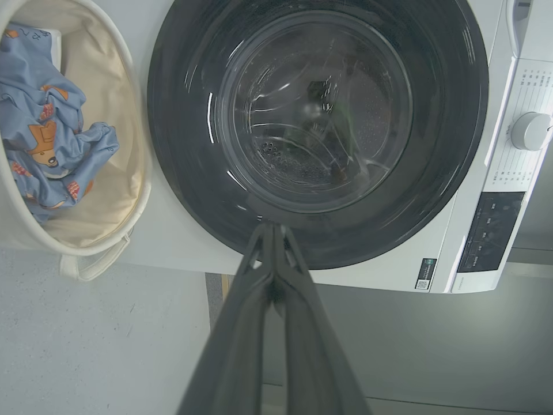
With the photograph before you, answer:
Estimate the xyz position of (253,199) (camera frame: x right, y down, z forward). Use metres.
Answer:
(-0.041, -0.014, 0.518)

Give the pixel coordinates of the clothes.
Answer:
(46, 138)

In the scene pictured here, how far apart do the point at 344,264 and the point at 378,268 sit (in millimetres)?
88

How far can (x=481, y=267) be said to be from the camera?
1.614 ft

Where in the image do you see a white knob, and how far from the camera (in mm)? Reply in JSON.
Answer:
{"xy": [531, 131], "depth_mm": 408}

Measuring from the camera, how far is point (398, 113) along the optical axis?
43.9 cm

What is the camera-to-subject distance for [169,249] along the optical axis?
22.41 inches

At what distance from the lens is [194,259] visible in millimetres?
570

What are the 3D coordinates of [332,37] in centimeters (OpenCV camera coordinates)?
(8.8, -26.2, 44.2)

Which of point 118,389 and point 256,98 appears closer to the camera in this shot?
point 256,98

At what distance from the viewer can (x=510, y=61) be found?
0.386 meters

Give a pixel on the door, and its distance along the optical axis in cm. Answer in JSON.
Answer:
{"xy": [317, 127], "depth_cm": 49.4}

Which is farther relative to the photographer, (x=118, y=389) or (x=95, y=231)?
(x=118, y=389)

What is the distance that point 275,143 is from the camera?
514 millimetres

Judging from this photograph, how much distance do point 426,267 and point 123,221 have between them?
53.5 centimetres

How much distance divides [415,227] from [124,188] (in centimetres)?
49.8

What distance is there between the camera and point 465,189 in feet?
1.479

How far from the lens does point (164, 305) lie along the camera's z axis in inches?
40.36

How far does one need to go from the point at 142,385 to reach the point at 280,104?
37.88 inches
